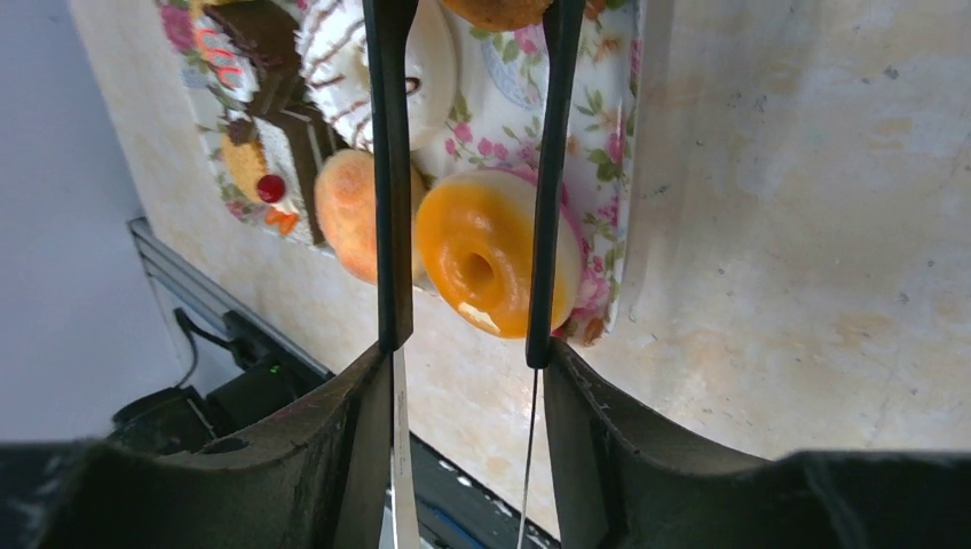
To get the brown oval pastry at (345, 182) onto the flowered tray at (504, 63), is the required image direction down or up?
up
in the frame, does the brown oval pastry at (345, 182) sit left or right of the flowered tray at (504, 63)?
left
